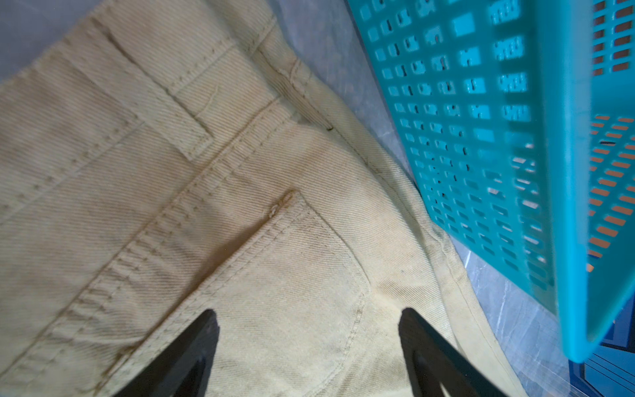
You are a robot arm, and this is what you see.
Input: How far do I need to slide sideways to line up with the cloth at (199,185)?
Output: Taken left-right from the claw, the cloth at (199,185) is located 0.059 meters to the left.
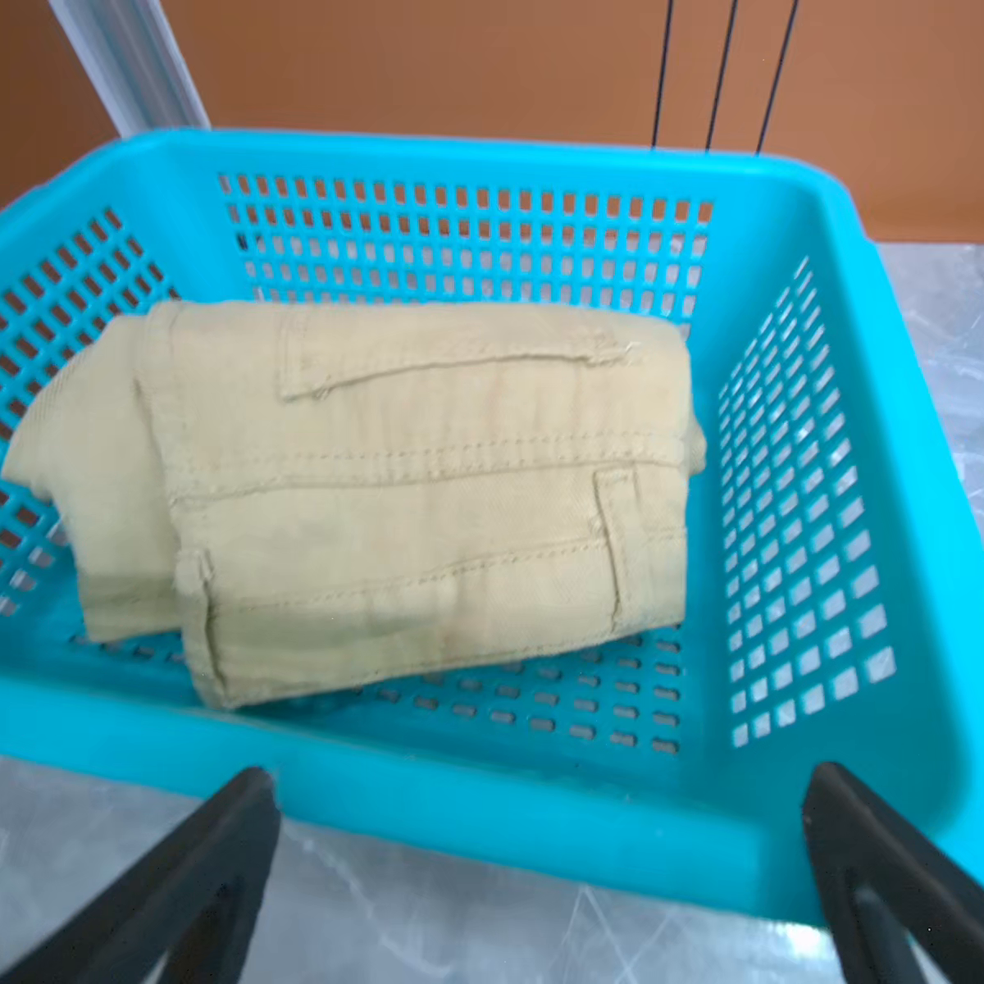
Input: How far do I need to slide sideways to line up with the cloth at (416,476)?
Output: Taken left-right from the claw, the cloth at (416,476) is located 0.045 meters to the left.
